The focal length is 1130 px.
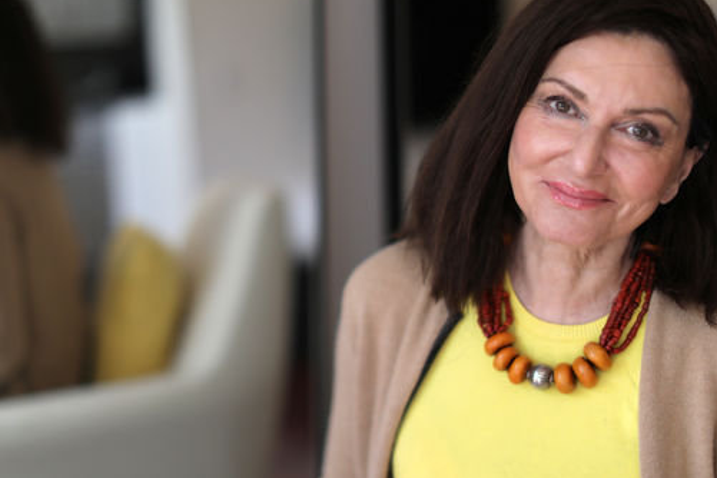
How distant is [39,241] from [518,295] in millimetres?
1085

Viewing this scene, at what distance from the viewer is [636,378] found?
1.00 meters

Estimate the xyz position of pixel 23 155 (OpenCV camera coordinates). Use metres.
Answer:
(-0.57, -0.14, 1.93)

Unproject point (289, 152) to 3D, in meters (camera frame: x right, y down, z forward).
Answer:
(-0.21, -0.27, 3.54)

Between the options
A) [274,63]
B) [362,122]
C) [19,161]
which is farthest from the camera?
[274,63]

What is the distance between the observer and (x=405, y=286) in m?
1.12

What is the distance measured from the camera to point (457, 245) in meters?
1.07

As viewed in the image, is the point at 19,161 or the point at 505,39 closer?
the point at 505,39

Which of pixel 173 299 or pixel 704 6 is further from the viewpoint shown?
pixel 173 299

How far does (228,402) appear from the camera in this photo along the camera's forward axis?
1.88 meters

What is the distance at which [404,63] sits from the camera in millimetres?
1556

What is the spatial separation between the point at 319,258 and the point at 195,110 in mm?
2345

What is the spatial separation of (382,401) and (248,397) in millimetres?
839

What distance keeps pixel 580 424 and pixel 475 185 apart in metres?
0.24

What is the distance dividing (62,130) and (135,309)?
0.35m

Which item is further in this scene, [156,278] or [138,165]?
[138,165]

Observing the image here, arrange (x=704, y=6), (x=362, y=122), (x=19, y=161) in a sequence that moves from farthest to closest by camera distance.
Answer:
(x=19, y=161)
(x=362, y=122)
(x=704, y=6)

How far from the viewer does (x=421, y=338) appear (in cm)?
109

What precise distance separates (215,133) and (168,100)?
1.12 feet

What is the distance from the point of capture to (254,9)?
3.62m

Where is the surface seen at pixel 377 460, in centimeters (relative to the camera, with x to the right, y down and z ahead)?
(2, 21, 108)

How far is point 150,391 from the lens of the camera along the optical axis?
181 centimetres

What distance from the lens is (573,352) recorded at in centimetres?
103
